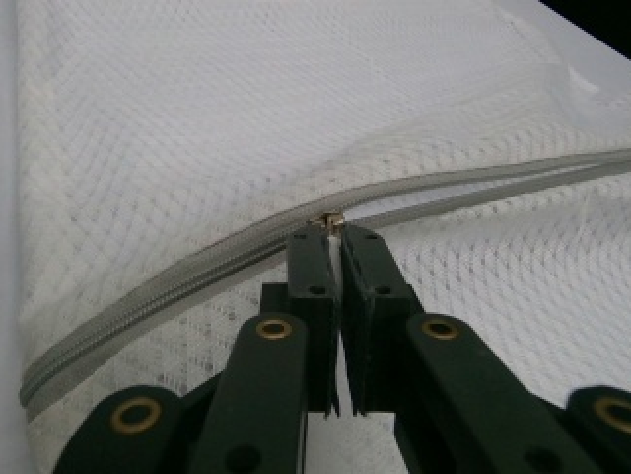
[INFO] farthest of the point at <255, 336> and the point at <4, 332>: the point at <4, 332>
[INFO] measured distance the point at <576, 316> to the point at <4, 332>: 21 centimeters
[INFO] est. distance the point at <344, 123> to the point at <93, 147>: 12 centimeters
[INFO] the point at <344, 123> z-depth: 22 centimeters
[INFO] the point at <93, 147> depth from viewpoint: 17 centimeters
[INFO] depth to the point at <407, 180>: 17 centimeters
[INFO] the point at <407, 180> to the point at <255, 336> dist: 12 centimeters
